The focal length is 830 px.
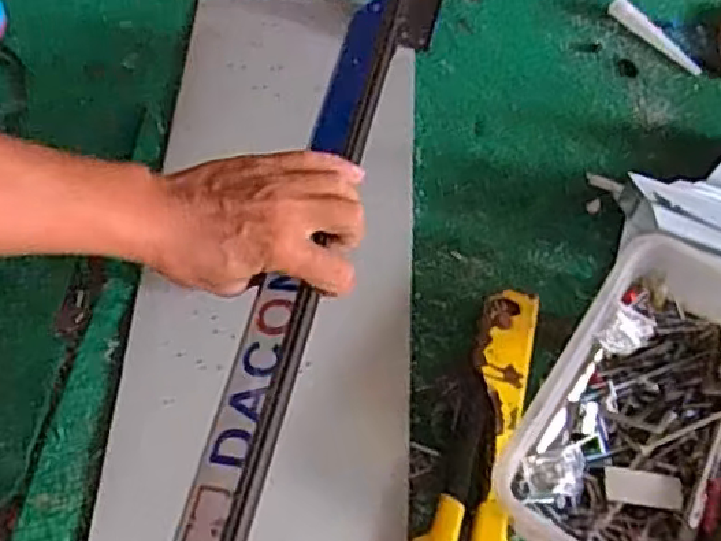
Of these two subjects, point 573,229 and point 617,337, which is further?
point 573,229

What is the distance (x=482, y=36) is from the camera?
0.732m

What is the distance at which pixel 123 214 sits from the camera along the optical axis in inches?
17.82

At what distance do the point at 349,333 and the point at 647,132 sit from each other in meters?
0.307

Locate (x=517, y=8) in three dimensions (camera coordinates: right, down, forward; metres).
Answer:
(0.144, -0.239, 0.743)

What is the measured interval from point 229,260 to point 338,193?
0.078 m

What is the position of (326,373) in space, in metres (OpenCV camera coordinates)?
(-0.023, 0.070, 0.577)

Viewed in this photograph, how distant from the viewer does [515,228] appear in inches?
25.20

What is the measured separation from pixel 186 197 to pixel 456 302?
0.217 m

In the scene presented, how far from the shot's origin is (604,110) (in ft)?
2.269

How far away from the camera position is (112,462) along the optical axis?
22.11 inches

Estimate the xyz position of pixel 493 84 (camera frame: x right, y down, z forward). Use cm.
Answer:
(11.5, -16.1, 70.9)

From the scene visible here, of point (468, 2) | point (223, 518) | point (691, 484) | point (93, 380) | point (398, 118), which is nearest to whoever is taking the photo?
point (223, 518)

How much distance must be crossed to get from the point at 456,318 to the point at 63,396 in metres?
0.277

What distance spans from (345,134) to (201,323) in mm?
168

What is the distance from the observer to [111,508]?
1.800 ft

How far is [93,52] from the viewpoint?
724 millimetres

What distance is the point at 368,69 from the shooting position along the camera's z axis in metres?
0.601

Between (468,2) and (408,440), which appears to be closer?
(408,440)

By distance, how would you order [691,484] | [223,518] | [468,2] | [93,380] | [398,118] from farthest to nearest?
[468,2] → [398,118] → [93,380] → [691,484] → [223,518]

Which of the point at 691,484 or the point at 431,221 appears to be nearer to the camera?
the point at 691,484

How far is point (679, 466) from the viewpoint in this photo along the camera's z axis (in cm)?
52.7

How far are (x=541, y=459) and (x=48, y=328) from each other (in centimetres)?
35.2
